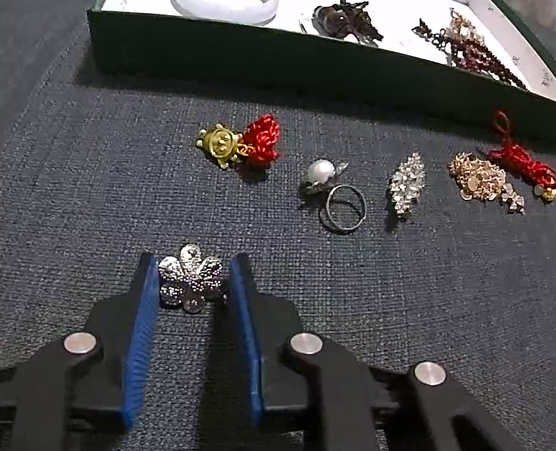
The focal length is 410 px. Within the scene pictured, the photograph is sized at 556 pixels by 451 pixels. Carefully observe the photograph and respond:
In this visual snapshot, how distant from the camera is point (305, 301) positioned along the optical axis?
13.7cm

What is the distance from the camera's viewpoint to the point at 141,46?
160 mm

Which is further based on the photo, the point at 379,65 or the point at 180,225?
the point at 379,65

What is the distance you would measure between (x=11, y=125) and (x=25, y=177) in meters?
0.031

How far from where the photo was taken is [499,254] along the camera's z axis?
0.173 meters

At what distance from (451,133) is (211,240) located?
0.497ft

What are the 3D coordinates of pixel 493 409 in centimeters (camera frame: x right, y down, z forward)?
(8.7, 7.3, 13.0)

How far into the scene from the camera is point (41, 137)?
0.468ft

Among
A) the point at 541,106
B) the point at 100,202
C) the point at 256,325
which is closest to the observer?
the point at 256,325

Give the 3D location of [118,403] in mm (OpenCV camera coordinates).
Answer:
(-26, 32, 63)

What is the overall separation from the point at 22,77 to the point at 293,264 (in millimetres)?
153

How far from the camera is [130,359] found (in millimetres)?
74

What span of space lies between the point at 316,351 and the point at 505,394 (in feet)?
0.366

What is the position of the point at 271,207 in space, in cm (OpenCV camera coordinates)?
(-0.2, -0.7, 15.4)

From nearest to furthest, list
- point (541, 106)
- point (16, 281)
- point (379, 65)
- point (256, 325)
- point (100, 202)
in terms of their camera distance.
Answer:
point (256, 325)
point (16, 281)
point (100, 202)
point (379, 65)
point (541, 106)

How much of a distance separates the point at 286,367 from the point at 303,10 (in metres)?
0.241

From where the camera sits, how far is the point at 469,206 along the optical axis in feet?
0.604

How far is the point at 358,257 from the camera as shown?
152 mm

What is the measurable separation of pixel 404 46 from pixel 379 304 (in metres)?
0.191

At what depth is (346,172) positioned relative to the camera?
17.4 cm

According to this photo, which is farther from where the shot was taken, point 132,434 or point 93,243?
point 93,243

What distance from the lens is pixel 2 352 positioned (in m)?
0.098

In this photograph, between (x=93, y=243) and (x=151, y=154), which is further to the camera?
(x=151, y=154)
